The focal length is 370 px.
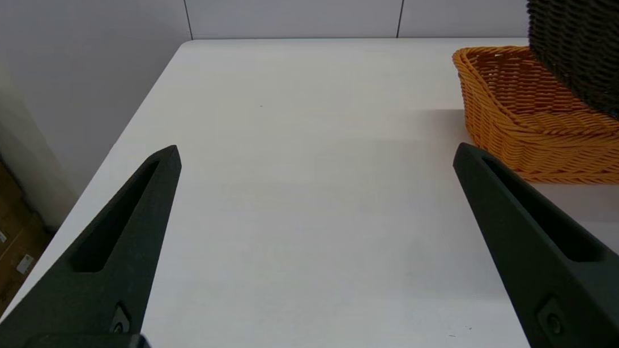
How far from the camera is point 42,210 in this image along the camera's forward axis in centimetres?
100.4

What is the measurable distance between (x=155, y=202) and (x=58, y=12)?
741 mm

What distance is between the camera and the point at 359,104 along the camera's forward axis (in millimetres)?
528

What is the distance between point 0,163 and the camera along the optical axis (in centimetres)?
87.6

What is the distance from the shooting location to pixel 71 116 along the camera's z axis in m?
0.786

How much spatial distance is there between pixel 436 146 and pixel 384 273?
20.6 cm

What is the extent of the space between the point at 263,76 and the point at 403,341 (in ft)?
1.462

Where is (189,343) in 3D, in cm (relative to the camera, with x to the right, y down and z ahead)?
(-9.0, 12.7, 27.1)

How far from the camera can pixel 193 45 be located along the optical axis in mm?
670

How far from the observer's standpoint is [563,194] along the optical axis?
0.392 m

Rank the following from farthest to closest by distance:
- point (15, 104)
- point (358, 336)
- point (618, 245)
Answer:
point (15, 104) → point (618, 245) → point (358, 336)

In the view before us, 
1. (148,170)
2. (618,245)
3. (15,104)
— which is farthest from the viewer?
(15,104)

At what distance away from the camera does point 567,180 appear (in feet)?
1.292

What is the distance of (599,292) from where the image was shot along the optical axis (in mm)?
66

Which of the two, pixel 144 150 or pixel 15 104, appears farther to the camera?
pixel 15 104

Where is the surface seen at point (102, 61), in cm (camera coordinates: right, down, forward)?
(-40.9, -22.3, 70.2)

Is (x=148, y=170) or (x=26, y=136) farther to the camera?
(x=26, y=136)

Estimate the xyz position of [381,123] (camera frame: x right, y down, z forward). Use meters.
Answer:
(0.097, -0.068, 0.495)

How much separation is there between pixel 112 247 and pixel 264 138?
0.384m

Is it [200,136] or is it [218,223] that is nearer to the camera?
[218,223]

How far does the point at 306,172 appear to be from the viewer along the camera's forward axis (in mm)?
417

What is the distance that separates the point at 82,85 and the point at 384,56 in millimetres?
609

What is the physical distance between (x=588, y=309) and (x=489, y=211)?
0.037m
